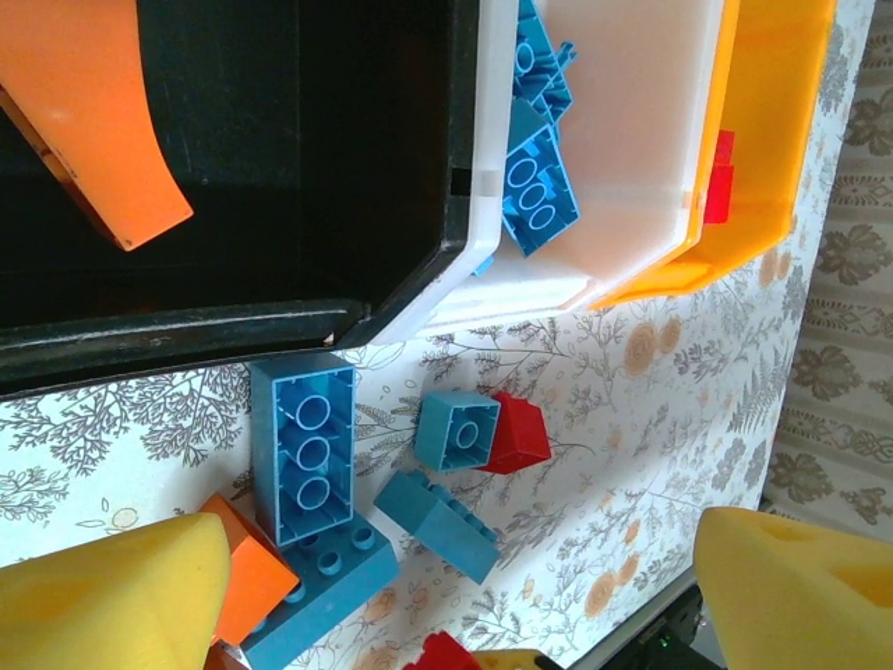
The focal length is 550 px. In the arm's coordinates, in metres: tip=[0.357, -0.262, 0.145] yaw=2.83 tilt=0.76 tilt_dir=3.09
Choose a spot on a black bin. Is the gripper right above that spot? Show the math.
Black bin: at (314, 119)
Where the gripper would land: (208, 366)
Error right in the image: about 0.039 m
Error up in the image: about 0.080 m
Image right, in the arm's axes = (cos(yaw), sin(yaw)) = (cos(2.83), sin(2.83)) = (-0.952, 0.307)
Image up, in the arm's axes = (-sin(yaw), cos(yaw)) = (-0.307, -0.952)
Move = error right * image right + error up * image up = 0.039 * (-0.952, 0.307) + 0.080 * (-0.307, -0.952) = (-0.062, -0.064) m
New position = tip + move = (0.357, -0.262) + (-0.062, -0.064) = (0.295, -0.326) m
Length of the move = sqrt((-0.062)^2 + (-0.064)^2) = 0.089 m
Lined up (within 0.02 m)? 0.089 >= 0.02, so no
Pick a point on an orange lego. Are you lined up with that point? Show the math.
Orange lego: at (261, 579)
Where the gripper would land: (208, 366)
Error right in the image: about -0.002 m
Error up in the image: about -0.068 m
Image right, in the arm's axes = (cos(yaw), sin(yaw)) = (cos(2.83), sin(2.83)) = (-0.952, 0.307)
Image up, in the arm's axes = (-sin(yaw), cos(yaw)) = (-0.307, -0.952)
Move = error right * image right + error up * image up = -0.002 * (-0.952, 0.307) + (-0.068) * (-0.307, -0.952) = (0.023, 0.064) m
New position = tip + move = (0.357, -0.262) + (0.023, 0.064) = (0.380, -0.198) m
Length of the move = sqrt(0.023^2 + 0.064^2) = 0.068 m
Lined up (within 0.02 m)? 0.068 >= 0.02, so no
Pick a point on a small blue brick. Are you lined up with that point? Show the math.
Small blue brick: at (420, 505)
Where the gripper would land: (208, 366)
Error right in the image: about 0.072 m
Error up in the image: about -0.076 m
Image right, in the arm's axes = (cos(yaw), sin(yaw)) = (cos(2.83), sin(2.83)) = (-0.952, 0.307)
Image up, in the arm's axes = (-sin(yaw), cos(yaw)) = (-0.307, -0.952)
Move = error right * image right + error up * image up = 0.072 * (-0.952, 0.307) + (-0.076) * (-0.307, -0.952) = (-0.045, 0.094) m
New position = tip + move = (0.357, -0.262) + (-0.045, 0.094) = (0.312, -0.168) m
Length of the move = sqrt((-0.045)^2 + 0.094^2) = 0.104 m
Lined up (within 0.02 m)? 0.104 >= 0.02, so no
